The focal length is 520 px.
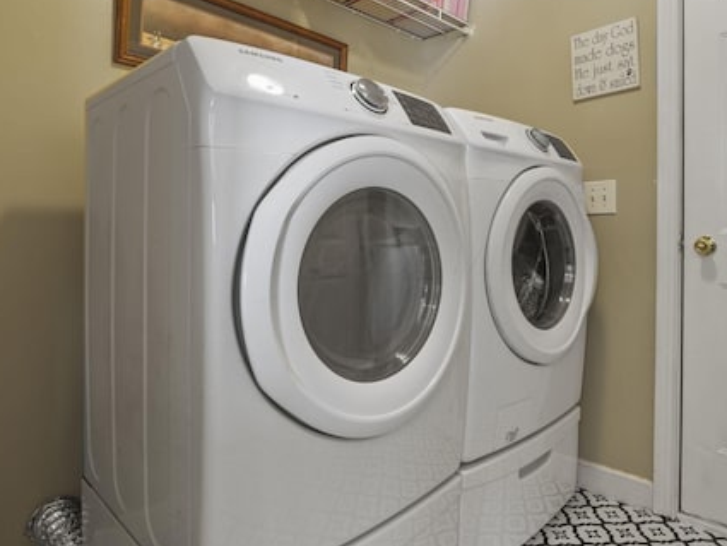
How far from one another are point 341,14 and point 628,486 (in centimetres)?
199

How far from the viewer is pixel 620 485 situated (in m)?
1.69

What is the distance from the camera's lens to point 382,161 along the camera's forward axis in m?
0.95

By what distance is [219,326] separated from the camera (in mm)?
810

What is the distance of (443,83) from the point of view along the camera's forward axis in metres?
2.27

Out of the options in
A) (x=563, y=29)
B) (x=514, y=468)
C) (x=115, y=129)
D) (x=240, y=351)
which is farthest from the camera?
(x=563, y=29)

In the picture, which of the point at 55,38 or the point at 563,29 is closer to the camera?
the point at 55,38

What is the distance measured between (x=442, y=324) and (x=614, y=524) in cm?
102

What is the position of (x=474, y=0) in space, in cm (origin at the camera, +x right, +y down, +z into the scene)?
(48, -115, 213)

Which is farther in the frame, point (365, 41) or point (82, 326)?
point (365, 41)

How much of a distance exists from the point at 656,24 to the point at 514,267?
970mm

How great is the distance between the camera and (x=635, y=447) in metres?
1.66

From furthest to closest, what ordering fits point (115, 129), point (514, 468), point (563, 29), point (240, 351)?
point (563, 29) > point (514, 468) > point (115, 129) > point (240, 351)

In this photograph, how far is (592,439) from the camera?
5.81ft

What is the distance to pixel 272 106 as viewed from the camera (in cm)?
84

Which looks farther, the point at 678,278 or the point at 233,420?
the point at 678,278

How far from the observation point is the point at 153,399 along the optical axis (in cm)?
97

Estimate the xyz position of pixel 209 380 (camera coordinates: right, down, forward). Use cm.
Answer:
(-22, 16, 81)

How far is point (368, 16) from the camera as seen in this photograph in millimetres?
2084

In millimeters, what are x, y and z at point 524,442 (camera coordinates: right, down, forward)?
(441, 458, 1386)

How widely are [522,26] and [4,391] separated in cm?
200

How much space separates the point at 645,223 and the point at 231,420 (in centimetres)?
143

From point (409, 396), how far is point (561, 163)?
34.5 inches
